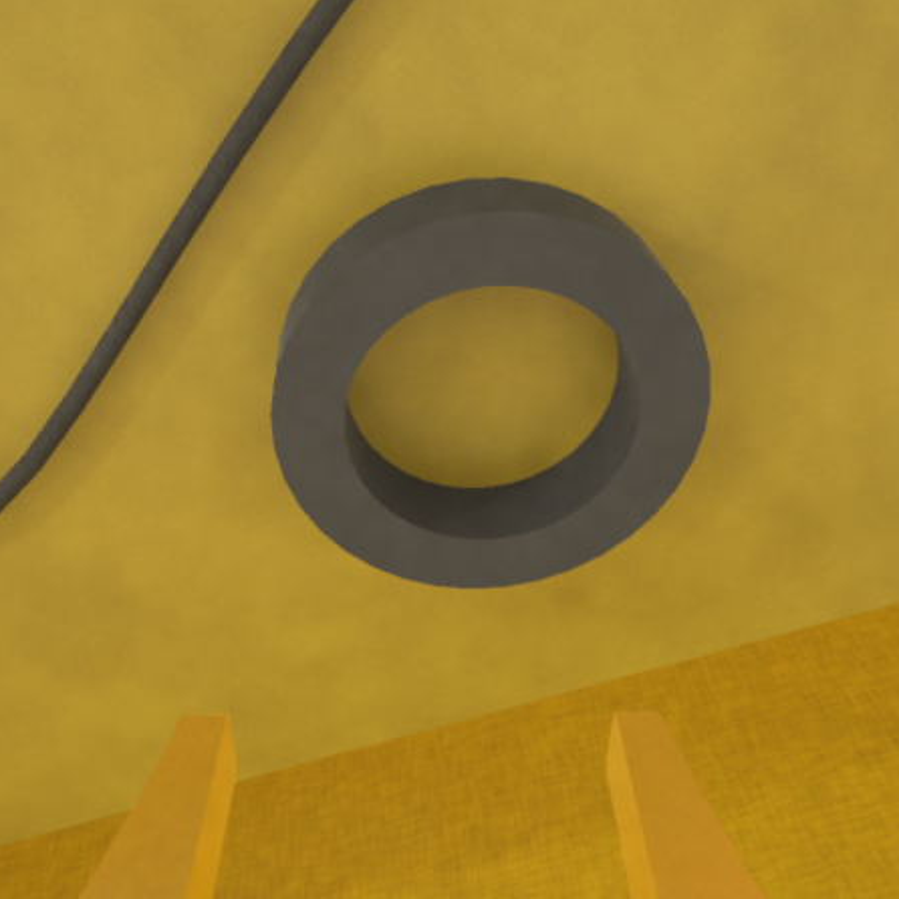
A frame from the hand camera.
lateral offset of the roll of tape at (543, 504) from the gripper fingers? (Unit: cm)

For the roll of tape at (543, 504): 3.4 cm to the right.

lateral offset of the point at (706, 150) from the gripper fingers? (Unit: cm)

For the point at (706, 150): 7.0 cm to the right.

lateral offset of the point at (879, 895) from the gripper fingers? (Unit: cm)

For the point at (879, 895): 21.7 cm to the right.

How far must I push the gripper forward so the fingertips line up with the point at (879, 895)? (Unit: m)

0.177 m.

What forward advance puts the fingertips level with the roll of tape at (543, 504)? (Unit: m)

Estimated 0.127 m.

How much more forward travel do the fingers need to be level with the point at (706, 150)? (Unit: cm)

Close to 14.3 cm.

